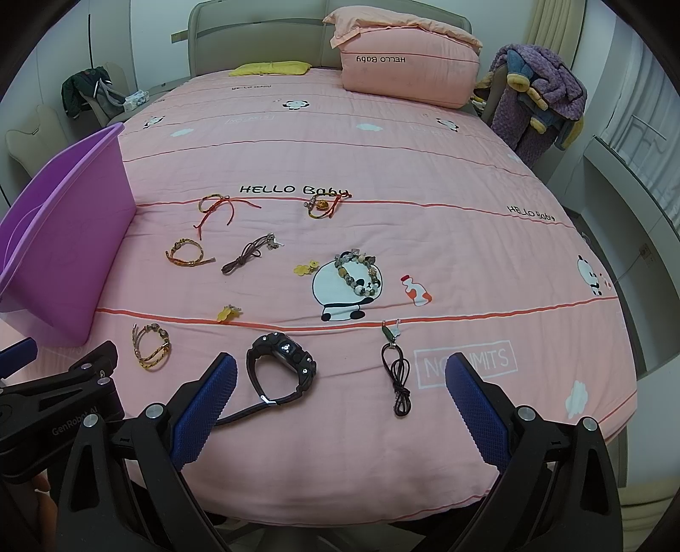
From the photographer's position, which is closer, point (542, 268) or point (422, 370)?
point (422, 370)

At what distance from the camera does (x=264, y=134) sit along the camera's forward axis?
57.7 cm

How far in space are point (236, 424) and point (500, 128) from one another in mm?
1500

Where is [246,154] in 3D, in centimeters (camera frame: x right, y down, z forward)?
(-21.8, -31.0, 51.0)

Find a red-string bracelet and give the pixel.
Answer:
(213,204)

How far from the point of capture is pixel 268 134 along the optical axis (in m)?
0.577

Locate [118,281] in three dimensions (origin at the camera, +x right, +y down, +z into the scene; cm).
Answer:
(-34.1, -1.4, 28.9)

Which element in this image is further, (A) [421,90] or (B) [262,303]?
(A) [421,90]

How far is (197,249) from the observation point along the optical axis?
0.338 metres

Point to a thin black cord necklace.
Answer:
(397, 374)

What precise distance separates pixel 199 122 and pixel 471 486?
108.2cm

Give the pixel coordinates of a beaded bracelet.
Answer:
(356,274)

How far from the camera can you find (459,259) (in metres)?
0.387

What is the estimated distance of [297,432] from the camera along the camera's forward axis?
0.734ft

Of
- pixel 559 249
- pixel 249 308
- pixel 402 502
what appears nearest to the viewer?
pixel 402 502

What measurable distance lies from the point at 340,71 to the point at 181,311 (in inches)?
67.91

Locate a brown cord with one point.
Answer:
(250, 254)

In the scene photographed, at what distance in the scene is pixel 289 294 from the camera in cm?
31.7

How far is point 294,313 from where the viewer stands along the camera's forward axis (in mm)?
302

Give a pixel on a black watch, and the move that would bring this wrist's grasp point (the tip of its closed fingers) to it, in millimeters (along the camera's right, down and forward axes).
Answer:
(282,374), offset (-62, 51, 127)

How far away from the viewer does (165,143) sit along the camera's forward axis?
551 mm

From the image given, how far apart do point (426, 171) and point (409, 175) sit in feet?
0.183
